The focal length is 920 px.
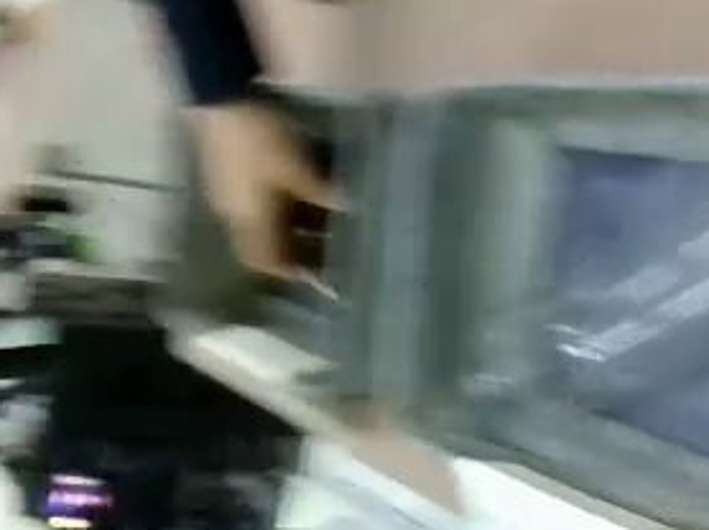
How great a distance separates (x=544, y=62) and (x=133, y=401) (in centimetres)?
139.2

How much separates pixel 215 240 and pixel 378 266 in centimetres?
26.8

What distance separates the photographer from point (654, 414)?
1.707 feet

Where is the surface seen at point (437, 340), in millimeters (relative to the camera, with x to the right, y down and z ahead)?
(53, 47, 591)

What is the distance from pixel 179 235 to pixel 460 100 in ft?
1.267

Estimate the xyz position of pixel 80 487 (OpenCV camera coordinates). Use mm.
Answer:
(-698, 567, 2264)

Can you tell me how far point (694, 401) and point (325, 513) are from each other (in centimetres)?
55.3

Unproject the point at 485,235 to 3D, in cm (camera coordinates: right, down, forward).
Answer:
(8.4, -2.0, 59.3)

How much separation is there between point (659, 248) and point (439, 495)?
10.01 inches

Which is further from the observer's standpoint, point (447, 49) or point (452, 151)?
point (447, 49)

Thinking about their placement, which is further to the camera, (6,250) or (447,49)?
(447,49)

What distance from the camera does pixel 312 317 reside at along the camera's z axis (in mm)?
811

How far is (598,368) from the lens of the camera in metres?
0.558

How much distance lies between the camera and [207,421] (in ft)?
6.351

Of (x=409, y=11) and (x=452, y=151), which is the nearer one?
(x=452, y=151)

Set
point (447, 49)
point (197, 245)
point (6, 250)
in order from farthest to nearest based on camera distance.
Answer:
point (197, 245)
point (447, 49)
point (6, 250)

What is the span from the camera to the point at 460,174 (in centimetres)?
58.3

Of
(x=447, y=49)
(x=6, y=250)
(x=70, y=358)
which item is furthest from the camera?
(x=70, y=358)

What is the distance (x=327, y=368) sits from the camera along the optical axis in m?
0.652

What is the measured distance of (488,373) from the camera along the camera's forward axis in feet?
1.977

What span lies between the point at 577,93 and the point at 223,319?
0.477 m

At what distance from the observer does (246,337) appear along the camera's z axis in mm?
792

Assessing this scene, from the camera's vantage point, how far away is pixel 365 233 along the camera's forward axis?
64.2 centimetres
